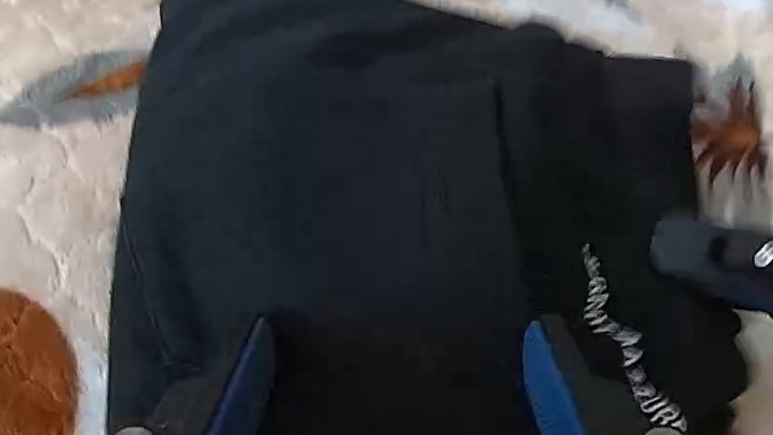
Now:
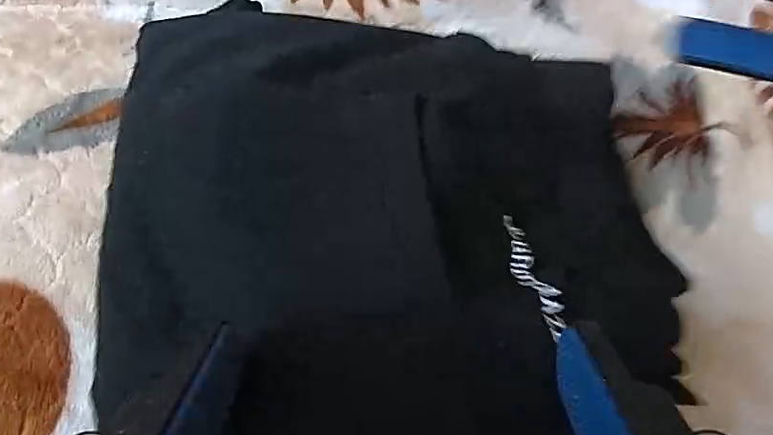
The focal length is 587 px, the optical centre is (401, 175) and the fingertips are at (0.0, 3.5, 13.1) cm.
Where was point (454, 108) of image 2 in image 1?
[526, 109]
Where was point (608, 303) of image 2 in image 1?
[676, 343]
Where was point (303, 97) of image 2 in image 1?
[356, 84]
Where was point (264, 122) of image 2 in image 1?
[312, 110]
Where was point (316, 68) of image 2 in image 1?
[372, 51]
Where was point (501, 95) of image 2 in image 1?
[573, 95]
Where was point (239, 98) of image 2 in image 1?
[284, 82]
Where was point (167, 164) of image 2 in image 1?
[196, 150]
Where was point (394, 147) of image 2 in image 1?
[457, 146]
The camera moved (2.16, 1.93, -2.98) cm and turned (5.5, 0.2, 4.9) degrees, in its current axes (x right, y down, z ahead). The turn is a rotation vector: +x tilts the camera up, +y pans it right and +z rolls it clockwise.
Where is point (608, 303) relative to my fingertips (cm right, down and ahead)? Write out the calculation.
In image 1: (676, 343)
Lens distortion: too large to triangulate
Depth by eye ≈ 18.1 cm
Right of the camera ≈ 6.8 cm
Down from the camera ≈ 4.2 cm
From the fingertips = (right, down, depth) − fingertips = (6.8, 4.2, 18.1) − (0.0, 3.5, 13.1) = (6.8, 0.7, 5.0) cm
Between the fingers? no
